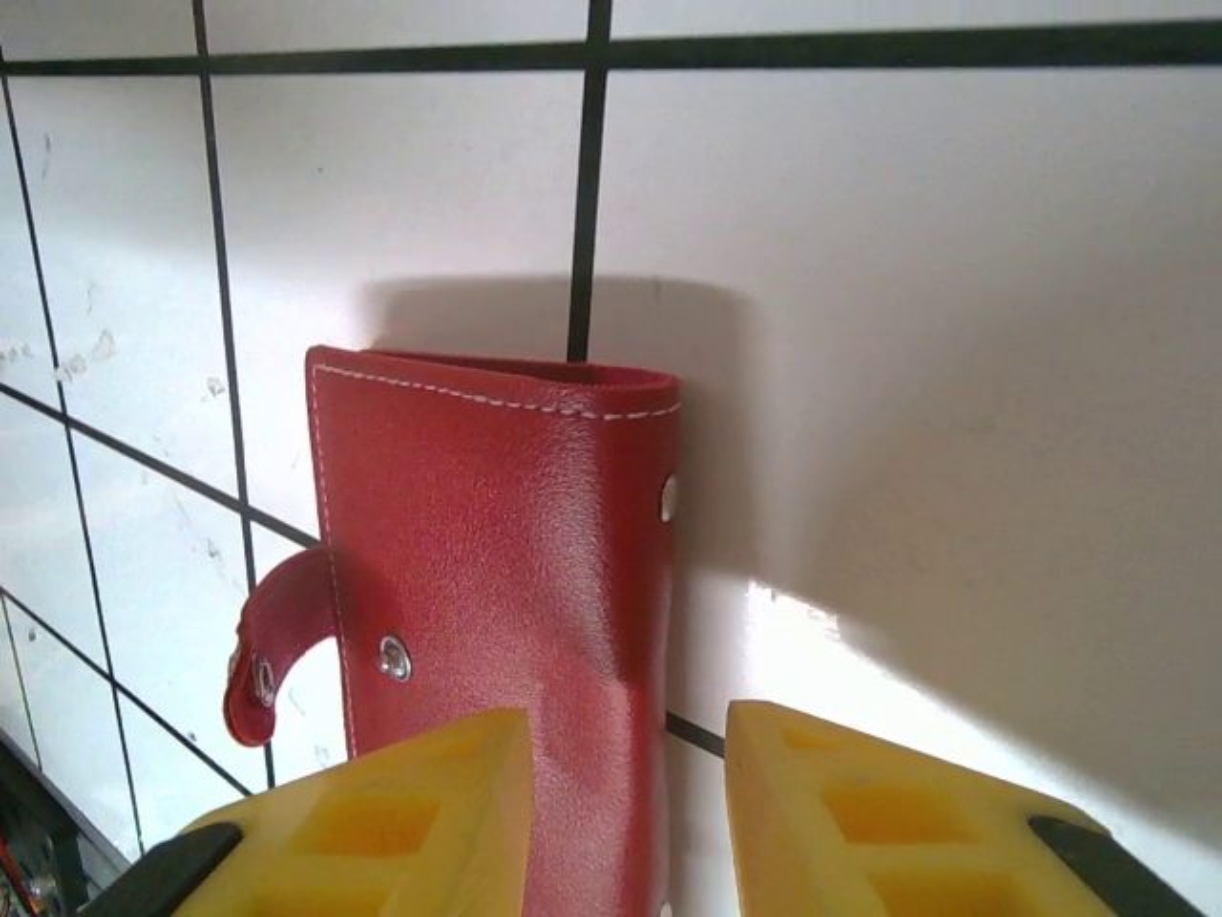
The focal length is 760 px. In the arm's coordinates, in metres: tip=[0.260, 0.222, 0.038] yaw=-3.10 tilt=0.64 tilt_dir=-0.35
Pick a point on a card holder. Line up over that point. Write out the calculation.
Card holder: at (499, 554)
Where the gripper would land: (729, 655)
Error right in the image ≈ -0.028 m
Error up in the image ≈ 0.017 m
Image right, in the arm's axes = (cos(yaw), sin(yaw)) = (cos(-3.10), sin(-3.10)) = (-0.999, -0.042)
Image up, in the arm's axes = (-sin(yaw), cos(yaw)) = (0.042, -0.999)
Move = error right · image right + error up · image up = -0.028 · (-0.999, -0.042) + 0.017 · (0.042, -0.999) = (0.029, -0.016) m
New position = tip + move = (0.260, 0.222) + (0.029, -0.016) = (0.289, 0.206) m
Distance to move = √(0.029² + (-0.016)²) = 0.033 m
Lined up before moving (within 0.02 m)? 0.033 ≥ 0.02, so no
